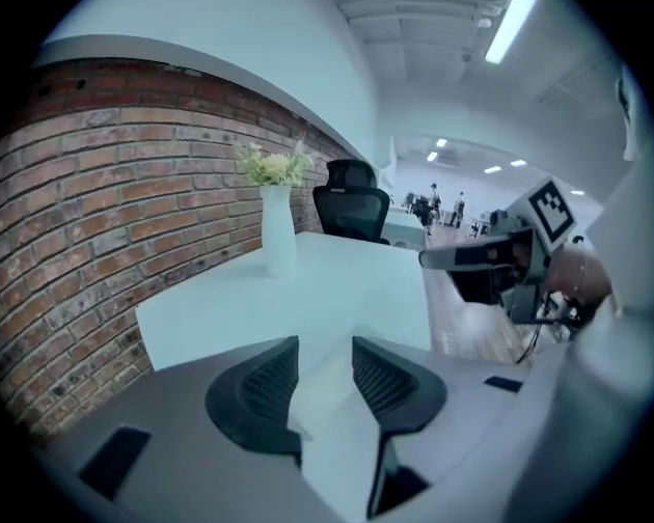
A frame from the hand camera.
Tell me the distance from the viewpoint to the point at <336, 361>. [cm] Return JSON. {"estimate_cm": 20.6}
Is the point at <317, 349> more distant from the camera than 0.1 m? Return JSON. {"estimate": true}
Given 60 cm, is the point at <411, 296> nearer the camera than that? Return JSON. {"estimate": true}
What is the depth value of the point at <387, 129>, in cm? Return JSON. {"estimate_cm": 203.9}
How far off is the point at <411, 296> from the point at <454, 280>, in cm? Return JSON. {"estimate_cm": 20.2}
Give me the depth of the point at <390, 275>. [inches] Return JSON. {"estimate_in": 17.8}
